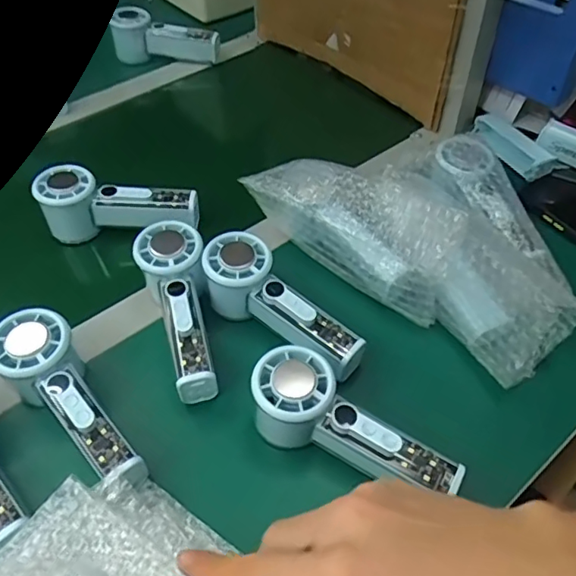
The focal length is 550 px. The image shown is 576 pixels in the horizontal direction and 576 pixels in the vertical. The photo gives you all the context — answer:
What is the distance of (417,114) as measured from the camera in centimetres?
67.3

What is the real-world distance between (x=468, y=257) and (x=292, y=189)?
6.73 inches

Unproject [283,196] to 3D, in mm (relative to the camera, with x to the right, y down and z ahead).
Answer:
(-4, -83, 502)

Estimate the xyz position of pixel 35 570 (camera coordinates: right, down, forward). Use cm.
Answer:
(-12.3, 13.8, 26.8)

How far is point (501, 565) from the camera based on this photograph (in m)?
0.218

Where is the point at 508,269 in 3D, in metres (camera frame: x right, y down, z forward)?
(0.163, -0.014, 0.406)

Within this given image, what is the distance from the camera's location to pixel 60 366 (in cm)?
40.4

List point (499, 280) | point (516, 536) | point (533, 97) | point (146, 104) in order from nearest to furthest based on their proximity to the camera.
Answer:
1. point (516, 536)
2. point (499, 280)
3. point (533, 97)
4. point (146, 104)

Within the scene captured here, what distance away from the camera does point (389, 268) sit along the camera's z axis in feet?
1.521

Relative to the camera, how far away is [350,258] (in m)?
0.489

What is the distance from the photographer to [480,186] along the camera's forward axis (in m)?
0.508

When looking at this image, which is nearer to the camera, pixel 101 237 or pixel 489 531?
pixel 489 531

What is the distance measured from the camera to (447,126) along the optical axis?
0.655 m

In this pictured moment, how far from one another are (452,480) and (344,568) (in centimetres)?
16.5

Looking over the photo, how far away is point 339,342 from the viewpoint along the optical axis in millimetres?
431

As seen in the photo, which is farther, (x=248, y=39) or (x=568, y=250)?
(x=248, y=39)

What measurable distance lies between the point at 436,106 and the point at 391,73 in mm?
74

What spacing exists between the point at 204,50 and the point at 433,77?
0.324 m

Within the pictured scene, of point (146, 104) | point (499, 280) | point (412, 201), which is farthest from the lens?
point (146, 104)

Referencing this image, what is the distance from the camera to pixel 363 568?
0.217 meters

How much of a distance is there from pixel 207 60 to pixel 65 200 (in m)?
0.354

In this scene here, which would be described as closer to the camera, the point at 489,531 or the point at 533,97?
the point at 489,531

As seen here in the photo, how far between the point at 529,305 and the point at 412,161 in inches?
8.84
